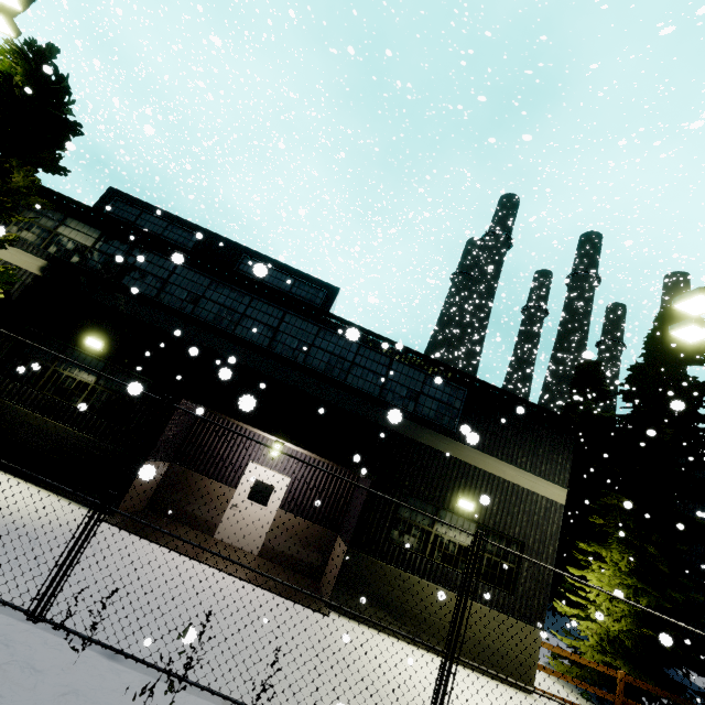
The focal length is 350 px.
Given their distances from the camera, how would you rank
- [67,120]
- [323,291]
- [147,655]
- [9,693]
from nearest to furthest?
[9,693], [147,655], [67,120], [323,291]

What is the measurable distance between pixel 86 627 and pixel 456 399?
33.3 feet

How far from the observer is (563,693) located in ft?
35.4

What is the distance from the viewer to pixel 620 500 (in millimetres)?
13273

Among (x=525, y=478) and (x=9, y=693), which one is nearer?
(x=9, y=693)

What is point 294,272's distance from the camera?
15.4 m

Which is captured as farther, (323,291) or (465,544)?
(323,291)

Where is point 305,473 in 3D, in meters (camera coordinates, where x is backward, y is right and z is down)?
(-12.05, -1.60, 4.12)

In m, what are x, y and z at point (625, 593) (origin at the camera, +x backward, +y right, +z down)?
(-11.95, 9.24, 8.16)

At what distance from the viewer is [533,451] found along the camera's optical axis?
11.5m

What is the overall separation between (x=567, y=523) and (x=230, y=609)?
1813 centimetres

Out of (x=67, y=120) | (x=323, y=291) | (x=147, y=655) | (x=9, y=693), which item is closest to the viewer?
(x=9, y=693)

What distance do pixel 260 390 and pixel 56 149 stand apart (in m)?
8.42

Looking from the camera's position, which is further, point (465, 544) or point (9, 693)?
point (465, 544)

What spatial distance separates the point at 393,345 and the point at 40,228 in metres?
12.0

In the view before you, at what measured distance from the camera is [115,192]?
15.2 metres

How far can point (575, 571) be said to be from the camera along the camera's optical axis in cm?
1394

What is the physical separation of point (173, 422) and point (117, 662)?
21.8 feet

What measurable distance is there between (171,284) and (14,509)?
22.7ft

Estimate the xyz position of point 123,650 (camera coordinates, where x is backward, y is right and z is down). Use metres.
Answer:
(-4.64, -3.01, 3.92)

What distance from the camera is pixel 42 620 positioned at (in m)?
4.44

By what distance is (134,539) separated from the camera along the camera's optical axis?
8.44 meters

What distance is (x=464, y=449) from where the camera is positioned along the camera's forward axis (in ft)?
36.4
